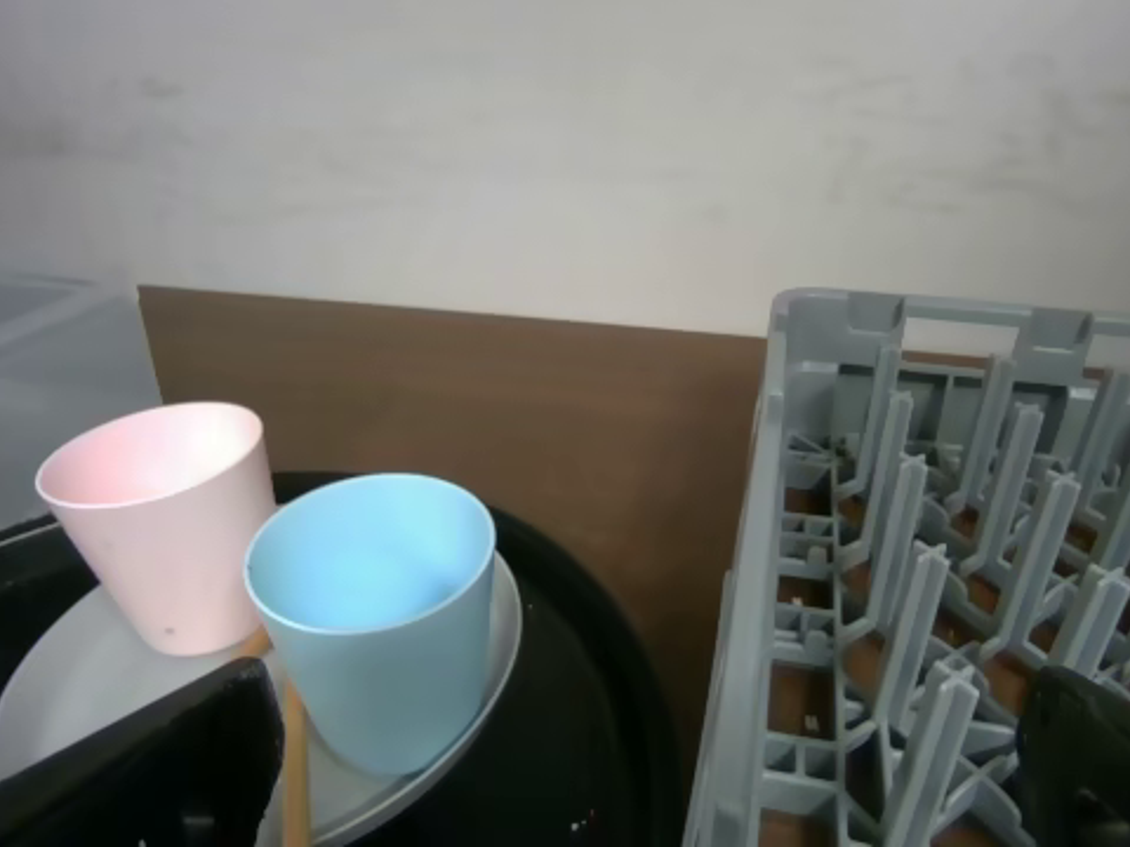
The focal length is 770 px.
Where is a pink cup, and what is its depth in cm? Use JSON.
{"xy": [177, 507], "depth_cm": 26.7}
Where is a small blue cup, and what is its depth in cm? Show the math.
Pixel: (370, 556)
Endpoints: (369, 476), (369, 770)
Span in the image = 770 - 476 = 294 px
Actual span ≈ 9.8 cm
Depth = focal length · actual span / span in the image = 770 · 9.8 / 294 = 25.7 cm
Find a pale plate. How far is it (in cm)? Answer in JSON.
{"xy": [92, 674], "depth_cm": 29.7}
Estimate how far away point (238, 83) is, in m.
0.604
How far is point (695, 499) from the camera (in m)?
0.428
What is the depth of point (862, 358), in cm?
43.2
